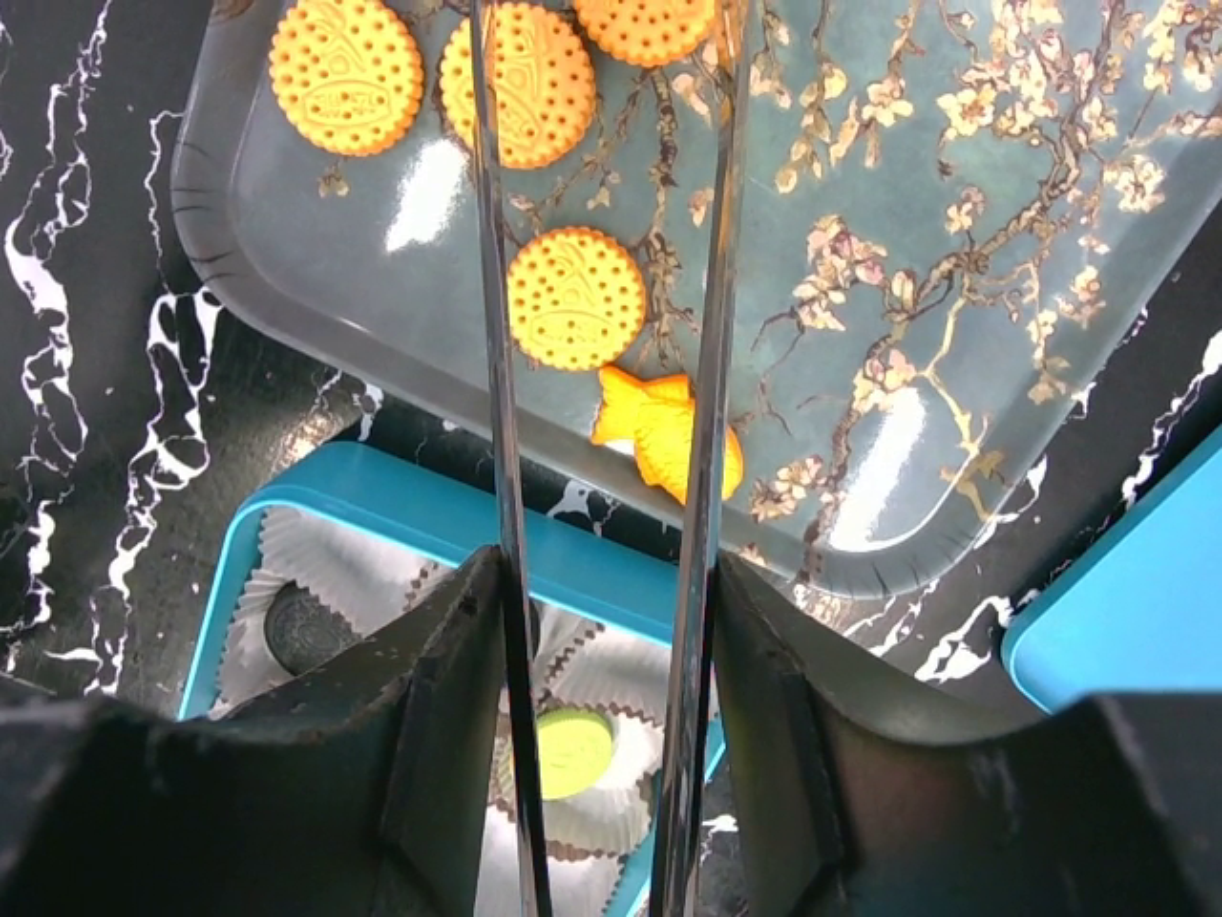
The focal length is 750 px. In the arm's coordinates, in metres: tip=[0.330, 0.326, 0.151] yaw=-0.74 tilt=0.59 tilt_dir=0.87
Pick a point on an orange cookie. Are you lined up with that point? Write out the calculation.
Orange cookie: at (346, 58)
Spot straight below the gripper: (624, 428)
Gap right in the image ≈ -0.085 m
Gap up in the image ≈ 0.120 m
Image right, in the arm's axes = (cos(yaw), sin(yaw)) = (cos(-0.74), sin(-0.74)) = (0.738, -0.674)
Image up, in the arm's axes = (-sin(yaw), cos(yaw)) = (0.674, 0.738)
Move = gap right · image right + gap up · image up = -0.085 · (0.738, -0.674) + 0.120 · (0.674, 0.738) = (0.018, 0.146) m
New position = tip + move = (0.330, 0.326) + (0.018, 0.146) = (0.348, 0.472) m
Distance to move = √(0.018² + 0.146²) = 0.147 m
Lined up (within 0.02 m)? 0.147 ≥ 0.02, so no
